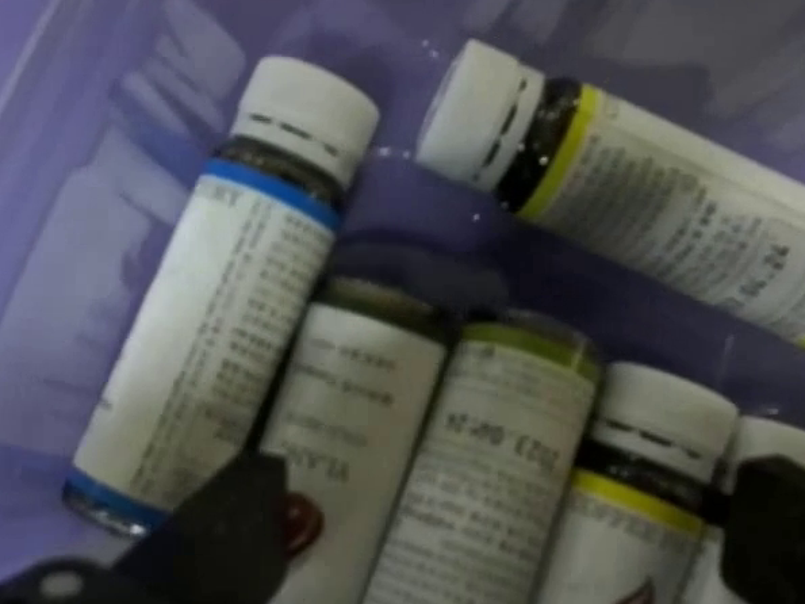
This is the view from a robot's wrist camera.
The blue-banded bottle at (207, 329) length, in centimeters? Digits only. 7.8
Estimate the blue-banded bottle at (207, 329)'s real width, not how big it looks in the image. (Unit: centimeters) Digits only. 2.3
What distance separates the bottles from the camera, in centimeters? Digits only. 15.0
